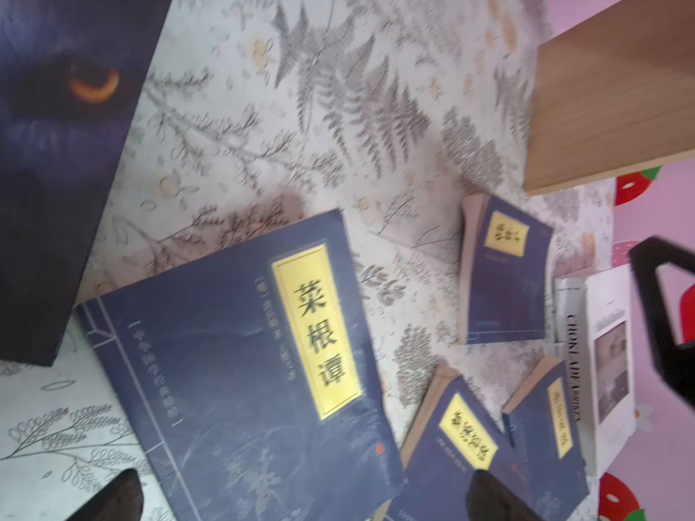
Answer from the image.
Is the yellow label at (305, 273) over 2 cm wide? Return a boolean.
True
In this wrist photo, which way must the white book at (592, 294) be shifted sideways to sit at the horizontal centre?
Left
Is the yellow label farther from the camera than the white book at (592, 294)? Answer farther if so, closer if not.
Closer
